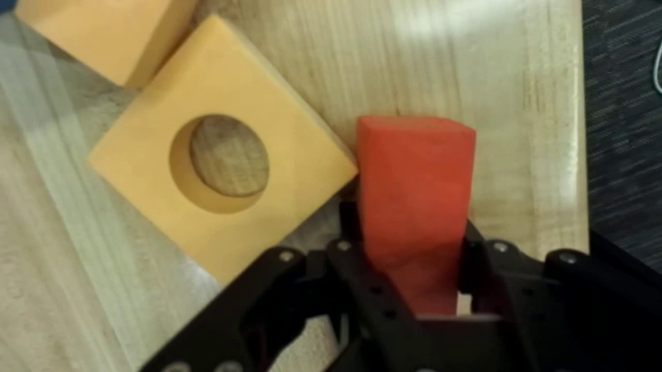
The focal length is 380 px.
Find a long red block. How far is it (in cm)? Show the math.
Location: (416, 181)
Opposite edges: (358, 210), (467, 219)
Apparent size = √((467 − 358)² + (219 − 210)²) = 109 px
True size ≈ 3.9 cm
Depth = focal length × true size / apparent size = 380 × 3.9 / 109 = 13.6 cm
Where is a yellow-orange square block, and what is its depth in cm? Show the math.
Location: (300, 170)
Opposite edges: (149, 84), (299, 225)
Apparent size = √((299 − 149)² + (225 − 84)²) = 206 px
True size ≈ 7.5 cm
Depth = focal length × true size / apparent size = 380 × 7.5 / 206 = 13.8 cm
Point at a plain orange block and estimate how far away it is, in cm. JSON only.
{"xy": [99, 36], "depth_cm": 12.0}
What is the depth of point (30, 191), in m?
0.170
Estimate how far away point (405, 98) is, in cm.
16.0
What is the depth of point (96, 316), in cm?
18.9
